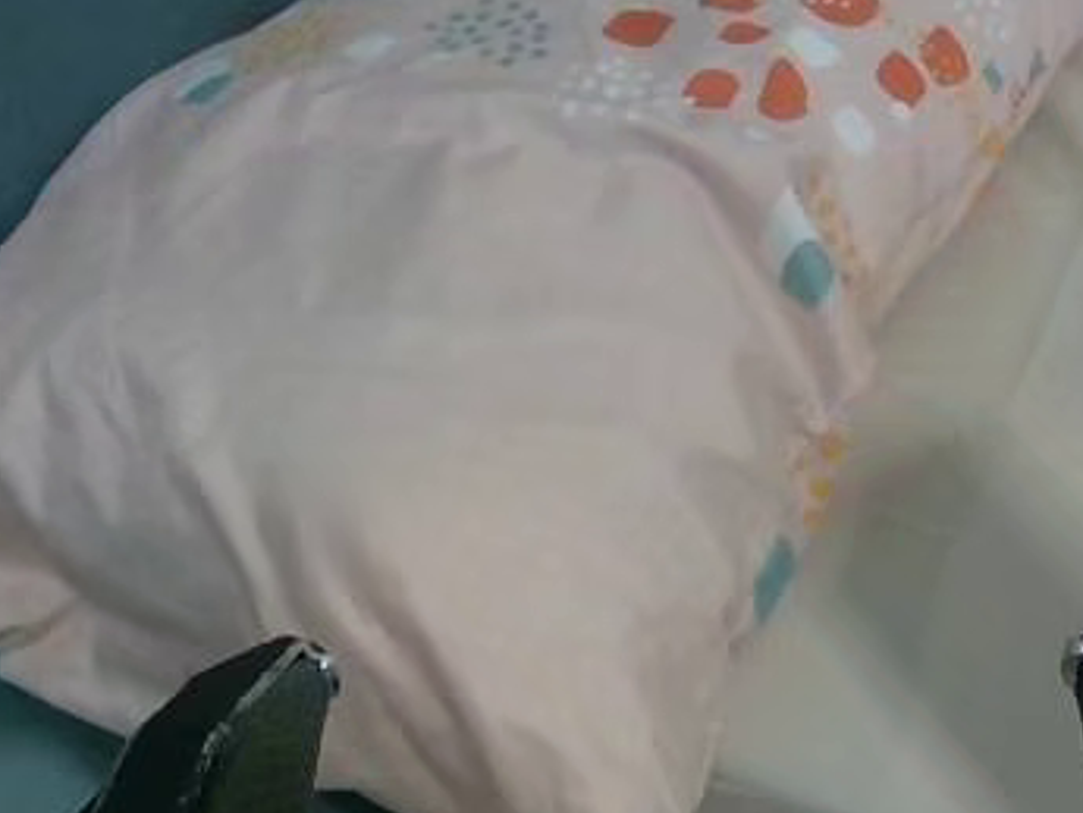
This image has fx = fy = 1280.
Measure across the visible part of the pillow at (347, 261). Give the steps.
Physical span: about 35.6 cm
Edge pixels: (76, 147), (822, 462)
Span in pixels = sqrt((822 - 76)^2 + (462 - 147)^2) = 810 px
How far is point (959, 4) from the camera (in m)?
0.62
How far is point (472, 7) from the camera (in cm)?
58.6
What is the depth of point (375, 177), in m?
0.51
